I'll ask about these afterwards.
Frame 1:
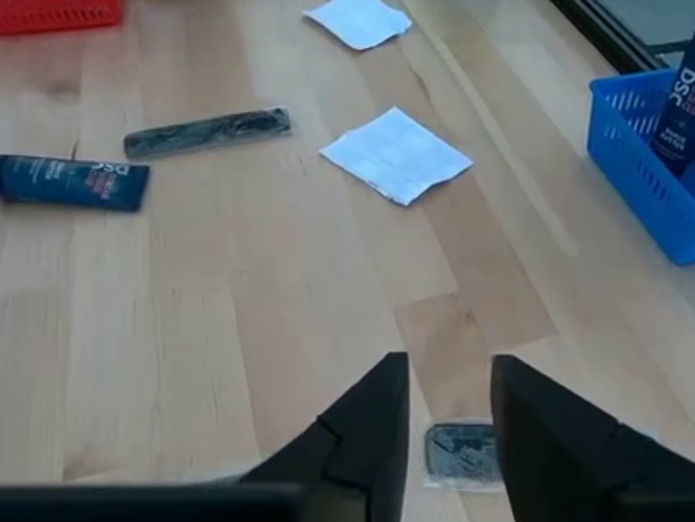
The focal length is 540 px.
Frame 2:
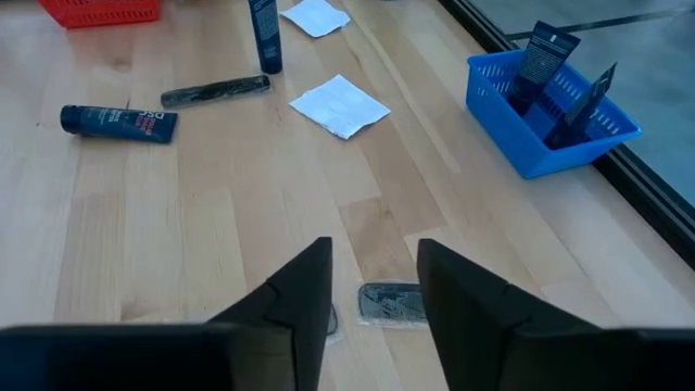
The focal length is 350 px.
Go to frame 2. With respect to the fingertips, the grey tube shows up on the left side of the frame.
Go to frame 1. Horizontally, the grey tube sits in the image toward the right.
